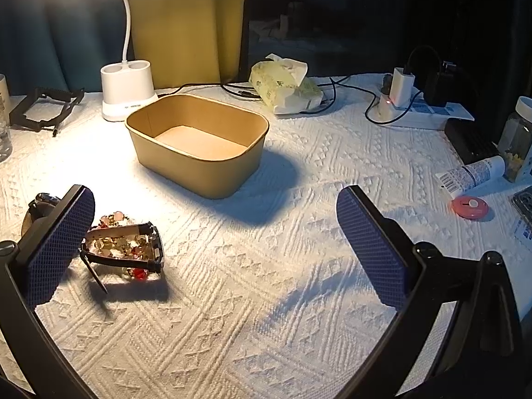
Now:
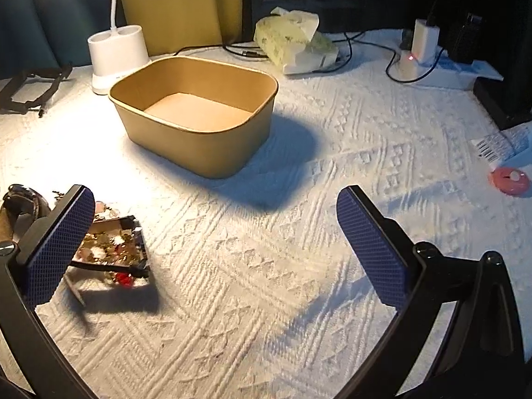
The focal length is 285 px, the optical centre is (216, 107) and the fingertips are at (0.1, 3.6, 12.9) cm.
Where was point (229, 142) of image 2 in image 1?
[227, 169]
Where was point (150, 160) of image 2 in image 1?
[158, 181]
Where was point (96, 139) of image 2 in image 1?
[108, 160]
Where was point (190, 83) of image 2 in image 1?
[192, 118]
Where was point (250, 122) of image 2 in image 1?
[244, 154]
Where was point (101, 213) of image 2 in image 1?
[120, 221]
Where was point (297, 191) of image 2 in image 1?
[281, 211]
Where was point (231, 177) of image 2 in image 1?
[226, 198]
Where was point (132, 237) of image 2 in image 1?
[148, 240]
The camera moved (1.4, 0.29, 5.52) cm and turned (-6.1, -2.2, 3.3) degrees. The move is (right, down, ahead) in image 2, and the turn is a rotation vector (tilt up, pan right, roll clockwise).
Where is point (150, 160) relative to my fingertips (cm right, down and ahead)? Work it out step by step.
Same point in image 1: (158, 181)
Lens distortion: small
With the camera's turn undone = (158, 181) rotated by (6.1, 2.2, -3.3) degrees = (174, 152)
Disparity in x = 174 − 150 = 24 px
Pixels from centre = 174 − 216 = -42 px
Depth = (focal length × move right − pixels from centre × move ahead) ÷ disparity = (285 × 1.4 − (-42) × 5.52) ÷ 24 = (399 − (-231.84)) ÷ 24 = 630.84 ÷ 24 = 26.3 cm
Right of the camera ≈ -6.3 cm
Down from the camera ≈ 5.1 cm
From the fingertips = (right, down, depth) − fingertips = (-6.3, 5.1, 26.3) − (0.1, 3.6, 12.9) = (-6.4, 1.5, 13.4) cm
Is that point where the fingertips would close? no
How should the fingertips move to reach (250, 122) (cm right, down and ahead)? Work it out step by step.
Same point in image 1: (244, 154)
Lens distortion: small
With the camera's turn undone = (244, 154) rotated by (6.1, 2.2, -3.3) degrees = (256, 121)
Disparity in x = 256 − 250 = 6 px, too small to triangulate
Estimated depth ≈ 21.7 cm
Right of the camera = (x − centre x) × depth ÷ focal length = (250 − 216) × 21.7 ÷ 285 = 2.6 cm
Down from the camera = (y − centre y) × depth ÷ focal length = (122 − 107) × 21.7 ÷ 285 = 1.1 cm
From the fingertips = (right, down, depth) − fingertips = (2.6, 1.1, 21.7) − (0.1, 3.6, 12.9) = (2.5, -2.5, 8.8) cm
Is that point where the fingertips would close? no
